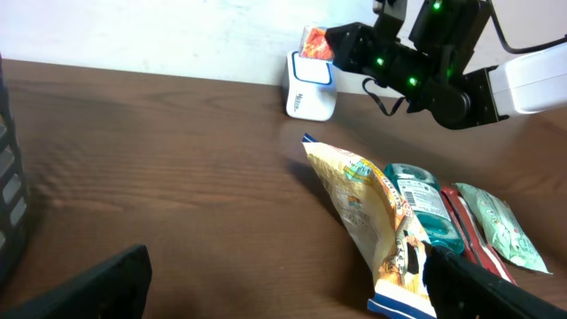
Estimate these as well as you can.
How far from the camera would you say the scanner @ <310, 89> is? About 494 mm.
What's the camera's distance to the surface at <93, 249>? Estimated at 248 mm.
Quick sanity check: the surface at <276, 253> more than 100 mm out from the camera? yes
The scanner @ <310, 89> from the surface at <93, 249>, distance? Just about 380 mm.
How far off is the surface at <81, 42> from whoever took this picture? Somewhere near 489 mm.
